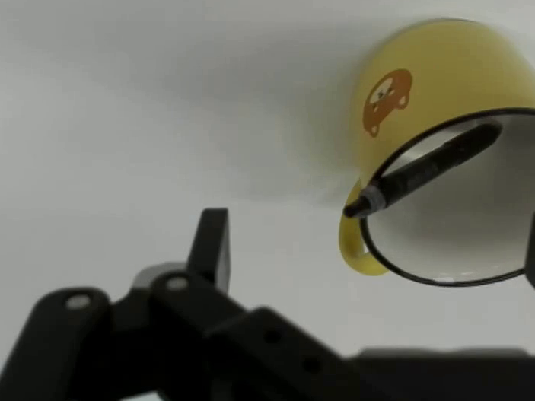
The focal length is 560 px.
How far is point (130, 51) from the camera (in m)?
0.268
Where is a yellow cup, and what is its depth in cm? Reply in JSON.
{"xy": [448, 79], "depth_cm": 21.7}
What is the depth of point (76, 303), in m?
0.105
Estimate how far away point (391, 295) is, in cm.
40.1
